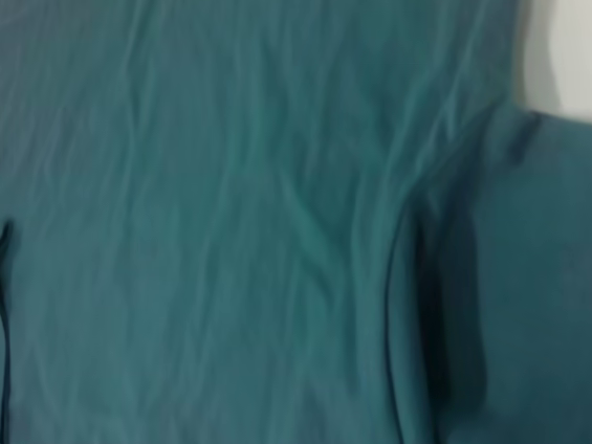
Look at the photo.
Operator: So how far away from us is point (440, 398) in this picture?
(1) 22.8 centimetres
(2) 12.5 centimetres
(3) 41.5 centimetres
Robot: (1) 22.8 centimetres
Operator: Point (18, 400) and the shirt at (221, 215): distance?
(1) 19.7 centimetres
(2) 10.7 centimetres
(3) 36.2 centimetres
(4) 5.8 centimetres
Robot: (1) 19.7 centimetres
Operator: What's the range from the camera to the shirt at (221, 215)?
(1) 19.5 centimetres
(2) 11.7 centimetres
(3) 32.5 centimetres
(4) 7.1 centimetres
Robot: (3) 32.5 centimetres
